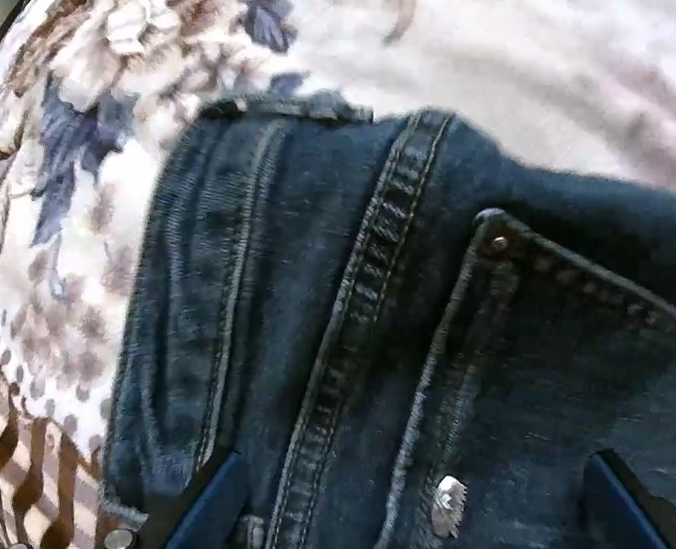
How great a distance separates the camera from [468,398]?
0.102 meters

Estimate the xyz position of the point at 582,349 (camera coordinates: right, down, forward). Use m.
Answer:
(0.066, 0.019, 0.098)

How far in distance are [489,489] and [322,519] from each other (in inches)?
1.83

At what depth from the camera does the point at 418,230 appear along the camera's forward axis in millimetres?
102

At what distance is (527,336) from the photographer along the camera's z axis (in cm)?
10.2

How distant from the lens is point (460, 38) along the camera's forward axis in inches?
6.79

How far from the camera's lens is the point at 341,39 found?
186mm

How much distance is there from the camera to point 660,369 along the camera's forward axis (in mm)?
94

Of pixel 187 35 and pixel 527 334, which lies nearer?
pixel 527 334

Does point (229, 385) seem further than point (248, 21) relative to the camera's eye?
No

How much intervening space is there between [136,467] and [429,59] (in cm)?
20.1

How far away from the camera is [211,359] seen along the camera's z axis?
0.114 m

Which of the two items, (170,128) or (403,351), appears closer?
(403,351)

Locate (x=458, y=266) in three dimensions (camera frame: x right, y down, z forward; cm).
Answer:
(3.0, -0.2, 10.0)

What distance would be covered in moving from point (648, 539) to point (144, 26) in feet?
1.081

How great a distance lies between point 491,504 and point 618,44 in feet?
0.708

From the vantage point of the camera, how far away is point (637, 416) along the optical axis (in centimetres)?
9.2

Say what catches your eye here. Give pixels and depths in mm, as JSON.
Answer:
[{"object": "pants", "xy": [475, 357], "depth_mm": 103}, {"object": "floral blanket", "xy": [475, 1], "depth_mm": 176}, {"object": "back pocket", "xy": [551, 413], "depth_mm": 98}]
